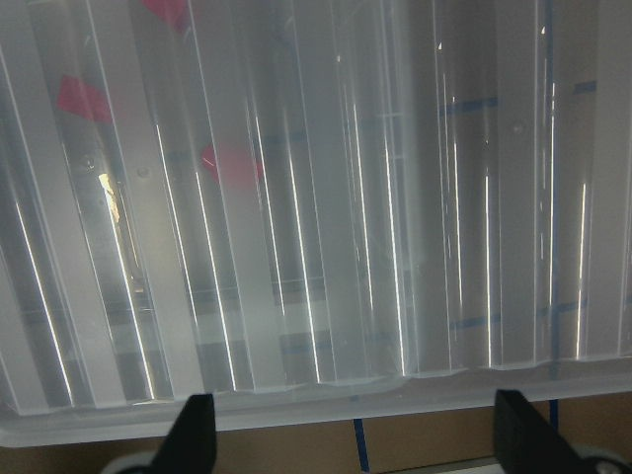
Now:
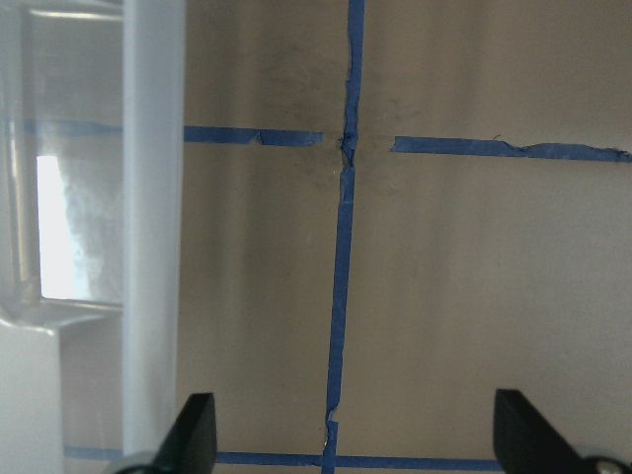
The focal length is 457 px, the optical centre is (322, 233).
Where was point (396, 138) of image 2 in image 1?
[574, 85]
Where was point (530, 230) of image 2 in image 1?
out of view
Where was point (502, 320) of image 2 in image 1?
out of view
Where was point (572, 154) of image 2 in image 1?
out of view
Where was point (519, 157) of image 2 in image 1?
out of view
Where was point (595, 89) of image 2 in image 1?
out of view
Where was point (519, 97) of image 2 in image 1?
out of view
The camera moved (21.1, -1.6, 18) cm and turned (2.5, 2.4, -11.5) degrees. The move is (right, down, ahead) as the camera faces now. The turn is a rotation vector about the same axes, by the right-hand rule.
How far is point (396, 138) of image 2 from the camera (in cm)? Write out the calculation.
Match in image 1: (574, 85)
Lens distortion: small
Corrected for the turn = (574, 85) rotated by (-2.5, -2.4, 11.5) degrees = (569, 159)
Disparity in x = 569 - 396 = 173 px
Pixels from centre = 569 - 322 = 247 px
Depth = (focal length * move right - pixels from centre * move ahead) / disparity = (457 * 21.1 - 247 * 18) / 173 = (9642.7 - 4446) / 173 = 5196.7 / 173 = 30.0 cm
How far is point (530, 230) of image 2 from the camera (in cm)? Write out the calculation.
Match in image 1: out of view, so can't triangulate
Depth: about 31.3 cm
